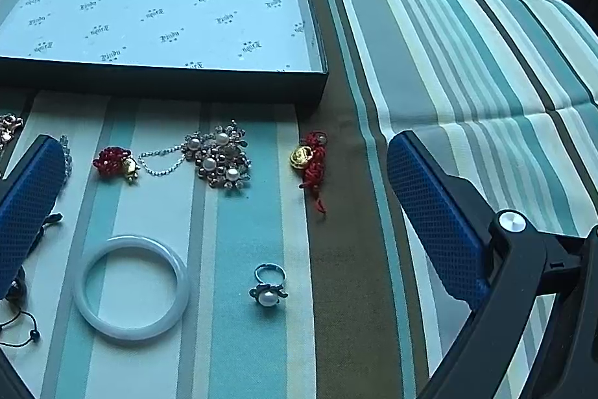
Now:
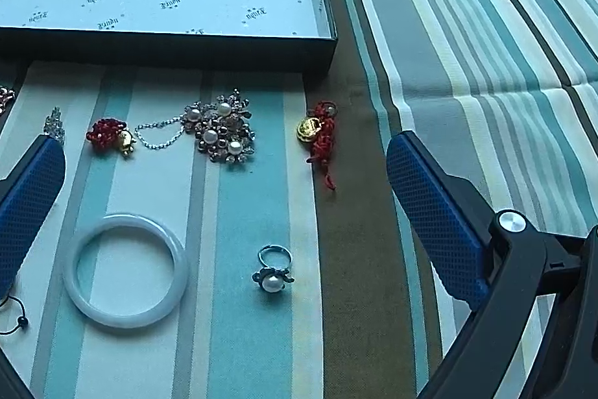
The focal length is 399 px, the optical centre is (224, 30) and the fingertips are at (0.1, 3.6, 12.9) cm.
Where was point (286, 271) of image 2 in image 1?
[280, 287]
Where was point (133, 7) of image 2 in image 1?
[134, 40]
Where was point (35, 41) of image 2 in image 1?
[41, 72]
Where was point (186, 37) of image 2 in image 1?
[185, 71]
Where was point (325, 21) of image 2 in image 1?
[317, 55]
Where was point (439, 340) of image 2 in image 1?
[424, 350]
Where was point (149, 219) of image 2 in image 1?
[153, 240]
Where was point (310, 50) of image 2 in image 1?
[303, 83]
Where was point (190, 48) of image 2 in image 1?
[189, 81]
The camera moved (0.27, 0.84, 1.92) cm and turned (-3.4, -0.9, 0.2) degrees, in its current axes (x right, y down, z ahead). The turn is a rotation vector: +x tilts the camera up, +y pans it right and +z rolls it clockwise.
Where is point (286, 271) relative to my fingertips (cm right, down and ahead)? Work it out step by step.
Match in image 1: (280, 287)
Lens distortion: too large to triangulate
Estimated depth ≈ 17.5 cm
Right of the camera ≈ 3.1 cm
Down from the camera ≈ 12.4 cm
From the fingertips = (right, down, depth) - fingertips = (3.1, 12.4, 17.5) - (0.1, 3.6, 12.9) = (3.0, 8.8, 4.6) cm
Between the fingers? no
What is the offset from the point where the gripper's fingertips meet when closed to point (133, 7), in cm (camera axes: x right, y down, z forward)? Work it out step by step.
Match in image 1: (134, 40)
Lens distortion: small
With the camera's turn undone = (134, 40) rotated by (3.4, 0.9, -0.2) degrees = (141, 17)
Disparity in y = 17 - 7 = 10 px
Pixels from centre = 17 - 30 = -13 px
Depth = (focal length × move down - pixels from centre × move ahead) / disparity = (399 × 0.84 - (-13) × 1.92) / 10 = (335.16 - (-24.96)) / 10 = 360.12 / 10 = 36.0 cm
Right of the camera ≈ -8.4 cm
Down from the camera ≈ -2.1 cm
From the fingertips = (right, down, depth) - fingertips = (-8.4, -2.1, 36.0) - (0.1, 3.6, 12.9) = (-8.5, -5.7, 23.1) cm
Between the fingers? no
